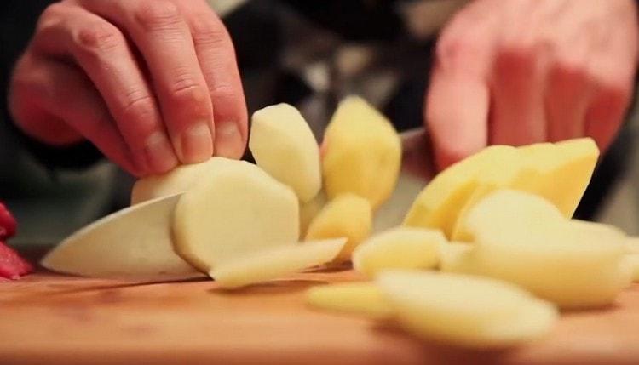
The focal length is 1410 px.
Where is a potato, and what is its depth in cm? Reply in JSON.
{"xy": [465, 308], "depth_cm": 50.0}
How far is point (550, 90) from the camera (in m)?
0.727
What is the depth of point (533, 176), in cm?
61.2
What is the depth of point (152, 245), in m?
0.618
